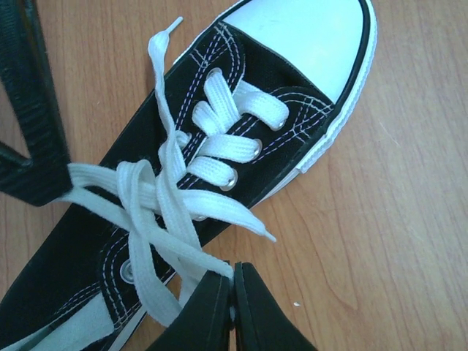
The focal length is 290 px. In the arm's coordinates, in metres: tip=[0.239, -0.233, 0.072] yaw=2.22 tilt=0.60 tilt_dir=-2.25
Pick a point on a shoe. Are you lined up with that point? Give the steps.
Shoe: pixel (252, 104)
Going straight down, the gripper lands at: (233, 280)
Gap right in the picture: about 0.006 m
Gap up in the picture: about 0.066 m
Picture right, in the arm's axes = (cos(yaw), sin(yaw)) = (cos(2.22), sin(2.22)) = (-0.605, 0.797)
Picture up, in the arm's axes = (-sin(yaw), cos(yaw)) = (-0.797, -0.605)
Move = gap right * picture right + gap up * picture up = 0.006 * (-0.605, 0.797) + 0.066 * (-0.797, -0.605) = (-0.056, -0.035) m
New position = tip + move = (0.239, -0.233) + (-0.056, -0.035) = (0.183, -0.268) m
Distance to move = sqrt((-0.056)^2 + (-0.035)^2) = 0.066 m
Lined up (within 0.02 m)? 0.066 >= 0.02, so no
